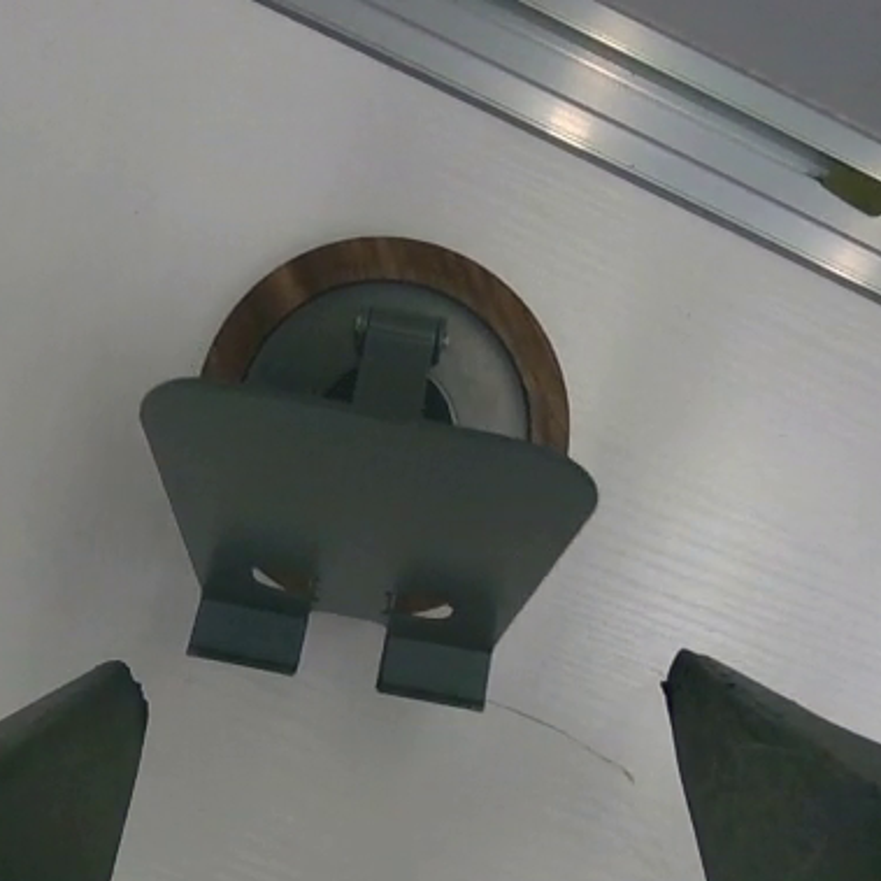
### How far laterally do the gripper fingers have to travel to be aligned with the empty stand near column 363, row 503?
left: 0.7 cm

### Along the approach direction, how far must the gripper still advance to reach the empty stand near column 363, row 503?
1.9 cm

